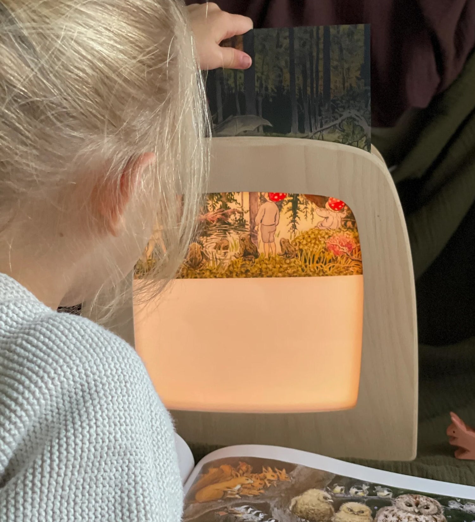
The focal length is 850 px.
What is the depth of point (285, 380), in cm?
81.6
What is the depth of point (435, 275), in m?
0.97
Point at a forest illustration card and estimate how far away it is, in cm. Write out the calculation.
Location: (297, 85)
Edge pixels: (208, 96), (369, 77)
Apparent size = sqrt((369 - 208)^2 + (96 - 77)^2) = 162 px
Actual size: about 13.7 cm
Distance = focal length * actual size / apparent size = 850 * 13.7 / 162 = 71.9 cm
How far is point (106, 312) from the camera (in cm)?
81.0
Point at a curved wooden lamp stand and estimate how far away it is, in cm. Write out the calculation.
Location: (382, 301)
Edge pixels: (316, 142), (348, 456)
Apparent size = sqrt((348 - 316)^2 + (456 - 142)^2) = 316 px
Actual size: about 28.5 cm
Distance = focal length * actual size / apparent size = 850 * 28.5 / 316 = 76.7 cm
